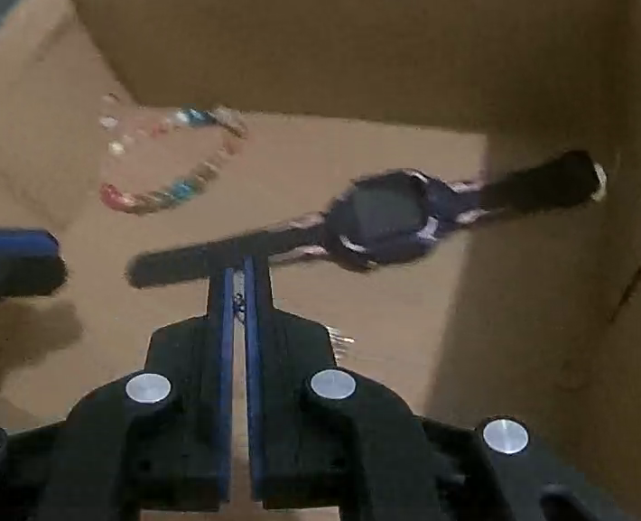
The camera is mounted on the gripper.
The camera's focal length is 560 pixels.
Between the point at (242, 145) and the point at (111, 226), what's the distance in inches? Answer: 3.5 inches
Measured from the camera, is the point at (546, 142) farther than the point at (177, 379)? Yes or no? Answer: yes
How much distance separates the camera from the point at (69, 67) in inches? Answer: 11.1 inches
Which is closest to the camera between the point at (242, 145) and the point at (191, 469)? Answer: the point at (191, 469)
